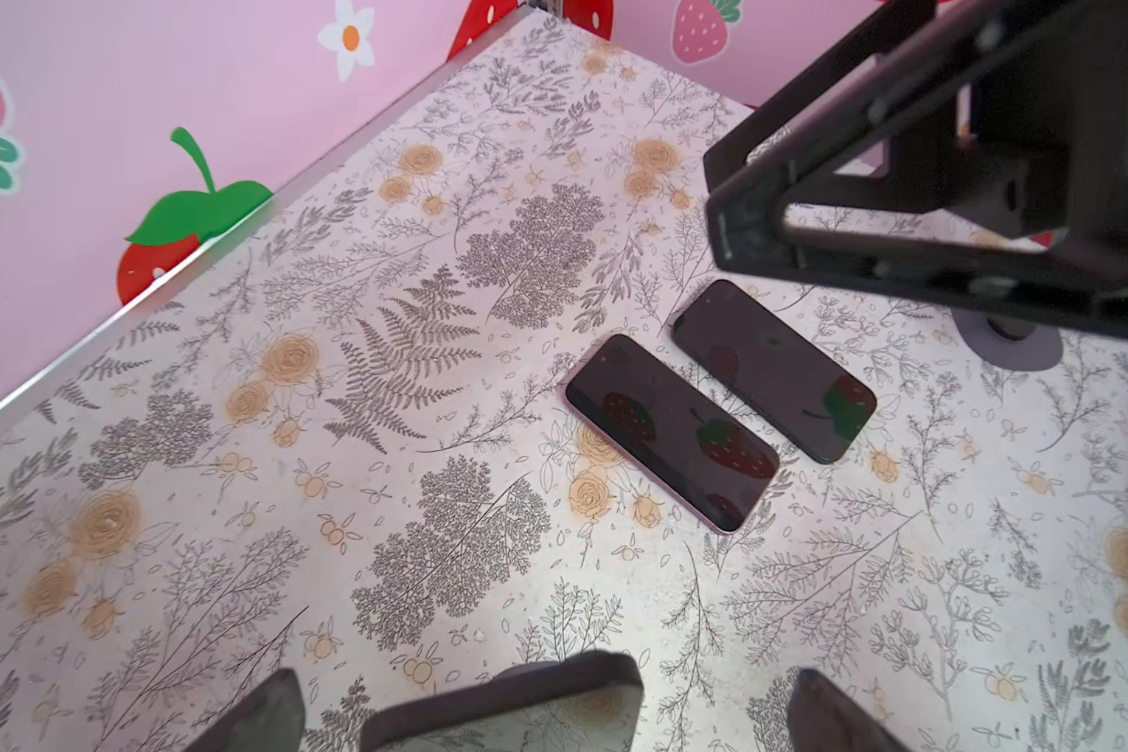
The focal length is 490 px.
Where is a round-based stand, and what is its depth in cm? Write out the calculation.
Pixel: (1019, 345)
Edges: (960, 334), (1061, 354)
Apparent span = √((1061 − 960)² + (354 − 334)²) = 103 px
Physical span ≈ 7.5 cm
Distance from the camera = focal length × physical span ÷ apparent span = 490 × 7.5 ÷ 103 = 35.7 cm
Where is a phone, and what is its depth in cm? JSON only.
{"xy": [813, 400], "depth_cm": 34.5}
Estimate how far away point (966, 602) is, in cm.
30.0
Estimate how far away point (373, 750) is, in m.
0.112
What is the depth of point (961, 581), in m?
0.305
